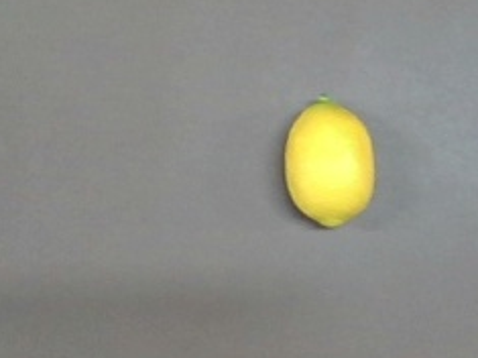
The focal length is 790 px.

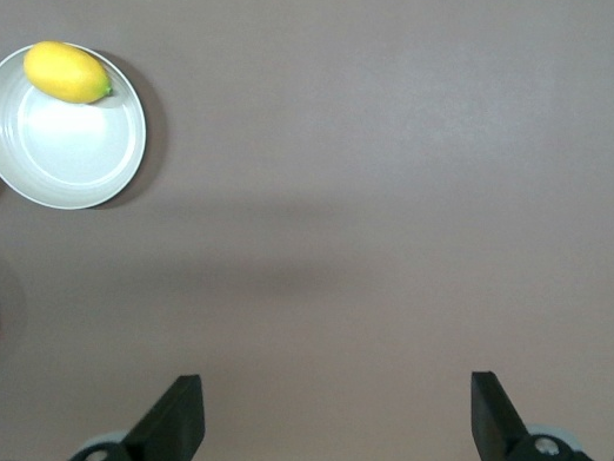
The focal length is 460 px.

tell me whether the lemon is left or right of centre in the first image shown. Right.
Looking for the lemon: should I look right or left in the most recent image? Left.
